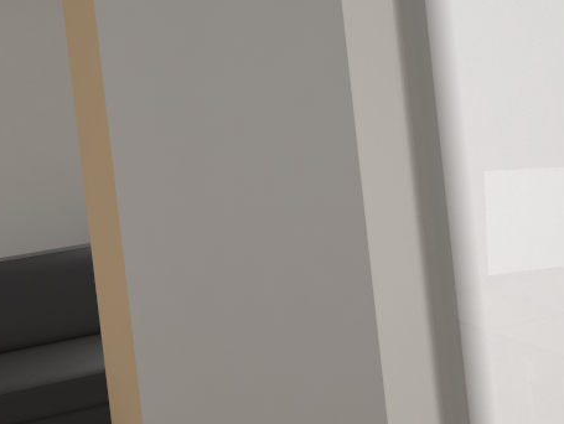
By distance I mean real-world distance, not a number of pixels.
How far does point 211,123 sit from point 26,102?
13.2 feet

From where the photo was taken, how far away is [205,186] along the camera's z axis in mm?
2051

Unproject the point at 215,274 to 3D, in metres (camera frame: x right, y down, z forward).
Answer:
(-0.13, 0.12, 2.07)

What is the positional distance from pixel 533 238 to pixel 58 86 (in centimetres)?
511

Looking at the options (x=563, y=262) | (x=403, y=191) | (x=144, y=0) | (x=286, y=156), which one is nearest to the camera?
(x=563, y=262)

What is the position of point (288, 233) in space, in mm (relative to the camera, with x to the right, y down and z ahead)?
(11, 40, 2129)

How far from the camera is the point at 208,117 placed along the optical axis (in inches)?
80.4

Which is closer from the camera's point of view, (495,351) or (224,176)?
(495,351)

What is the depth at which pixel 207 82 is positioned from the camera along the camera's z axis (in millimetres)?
2036

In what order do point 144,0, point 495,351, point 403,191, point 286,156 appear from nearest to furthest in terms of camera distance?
point 495,351 → point 403,191 → point 144,0 → point 286,156

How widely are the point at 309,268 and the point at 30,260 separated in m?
3.15

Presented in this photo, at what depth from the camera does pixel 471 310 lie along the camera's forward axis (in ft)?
3.88

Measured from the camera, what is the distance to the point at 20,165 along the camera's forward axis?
5.86 meters

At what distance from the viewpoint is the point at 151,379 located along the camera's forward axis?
6.69 ft

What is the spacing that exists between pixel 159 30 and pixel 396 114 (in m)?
0.88

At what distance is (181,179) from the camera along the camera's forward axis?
2.03 meters

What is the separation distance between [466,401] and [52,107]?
496 centimetres

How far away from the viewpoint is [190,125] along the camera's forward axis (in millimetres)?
2029

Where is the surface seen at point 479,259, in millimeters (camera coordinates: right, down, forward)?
(205, 48, 1154)

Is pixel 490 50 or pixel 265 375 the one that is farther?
pixel 265 375

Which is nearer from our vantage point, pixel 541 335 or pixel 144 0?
pixel 541 335

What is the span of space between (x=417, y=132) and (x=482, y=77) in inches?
5.5

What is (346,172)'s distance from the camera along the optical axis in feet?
7.12
